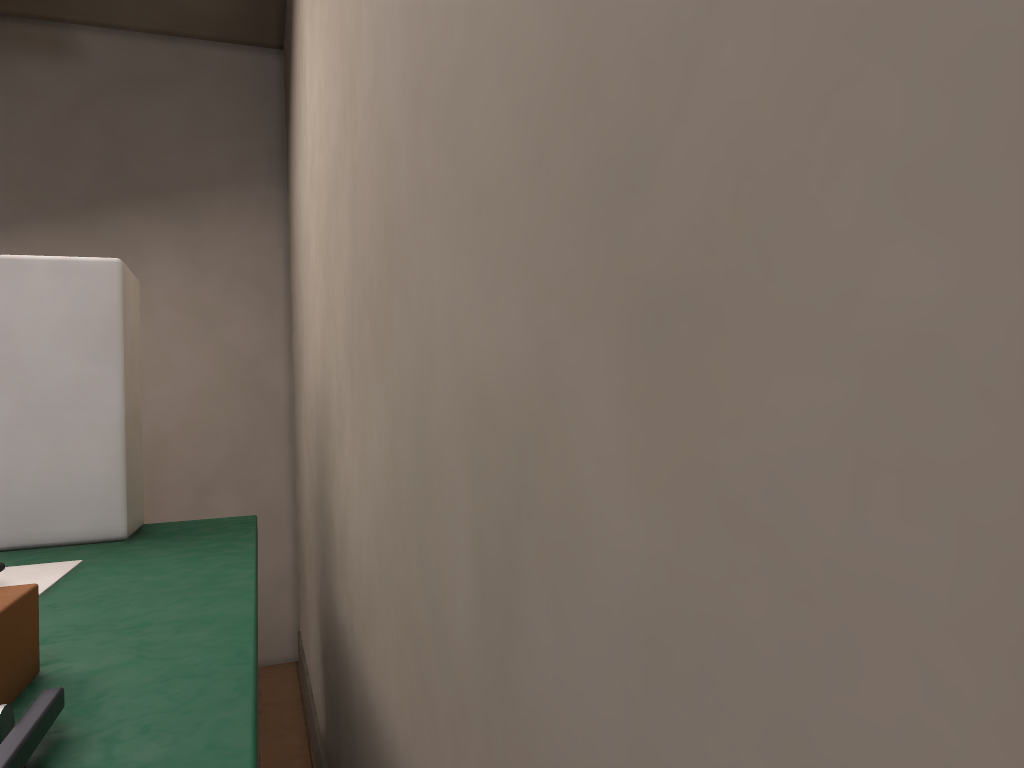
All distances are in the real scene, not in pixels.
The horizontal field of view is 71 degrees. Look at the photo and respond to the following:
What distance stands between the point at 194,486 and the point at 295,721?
101.5 cm

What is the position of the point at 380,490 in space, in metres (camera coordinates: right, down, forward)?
(-0.165, 0.134, 0.903)

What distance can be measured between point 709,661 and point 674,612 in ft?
0.078

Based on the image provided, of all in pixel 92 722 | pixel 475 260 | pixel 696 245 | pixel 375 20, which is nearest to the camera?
pixel 696 245

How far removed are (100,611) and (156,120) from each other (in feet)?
8.191

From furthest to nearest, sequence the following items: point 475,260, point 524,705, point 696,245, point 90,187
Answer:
point 90,187 → point 475,260 → point 524,705 → point 696,245

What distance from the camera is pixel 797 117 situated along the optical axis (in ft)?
0.656

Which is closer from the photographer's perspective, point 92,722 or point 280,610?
point 92,722

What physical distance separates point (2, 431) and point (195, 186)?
171.0cm

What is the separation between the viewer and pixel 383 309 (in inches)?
33.40

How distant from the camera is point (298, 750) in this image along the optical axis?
214.5 cm

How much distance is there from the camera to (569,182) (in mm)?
344

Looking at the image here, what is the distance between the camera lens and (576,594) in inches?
13.72

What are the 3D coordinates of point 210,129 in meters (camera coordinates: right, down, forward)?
(-1.229, -1.037, 2.932)

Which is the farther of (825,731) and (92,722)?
(92,722)

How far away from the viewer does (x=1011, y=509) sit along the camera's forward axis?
0.478ft

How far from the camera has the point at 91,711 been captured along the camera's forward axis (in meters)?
0.619

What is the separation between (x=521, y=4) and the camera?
0.398 m

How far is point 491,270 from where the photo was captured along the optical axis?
1.510ft

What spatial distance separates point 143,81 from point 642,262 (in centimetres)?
320.3

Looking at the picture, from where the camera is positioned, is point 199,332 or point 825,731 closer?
point 825,731

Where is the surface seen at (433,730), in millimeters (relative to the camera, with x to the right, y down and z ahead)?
(-71, 314, 653)

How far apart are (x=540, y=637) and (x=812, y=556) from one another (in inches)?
8.93
